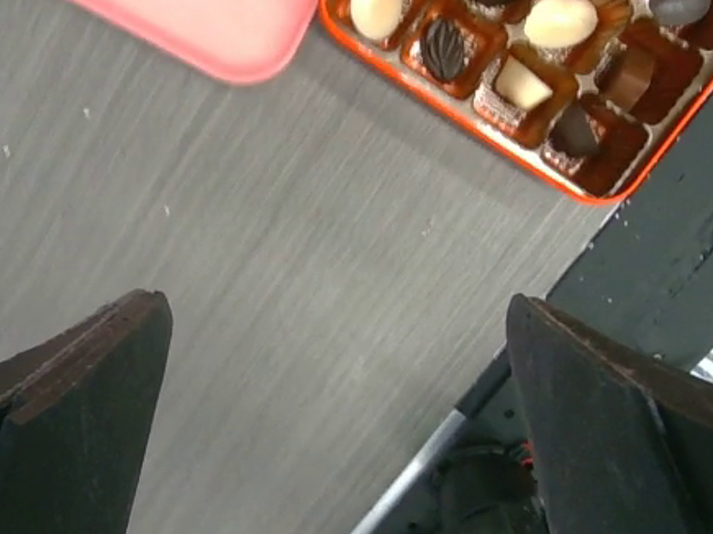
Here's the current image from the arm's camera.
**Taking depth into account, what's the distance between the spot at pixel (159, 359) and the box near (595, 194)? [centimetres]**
25.2 centimetres

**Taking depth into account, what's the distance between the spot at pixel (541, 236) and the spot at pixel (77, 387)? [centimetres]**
32.3 centimetres

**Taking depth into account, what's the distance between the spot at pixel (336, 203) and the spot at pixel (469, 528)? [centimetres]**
18.6 centimetres

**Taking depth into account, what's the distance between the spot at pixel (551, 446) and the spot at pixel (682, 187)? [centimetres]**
30.3 centimetres

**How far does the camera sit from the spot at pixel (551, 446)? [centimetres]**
11.9 centimetres

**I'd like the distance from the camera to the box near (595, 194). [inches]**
12.8 inches

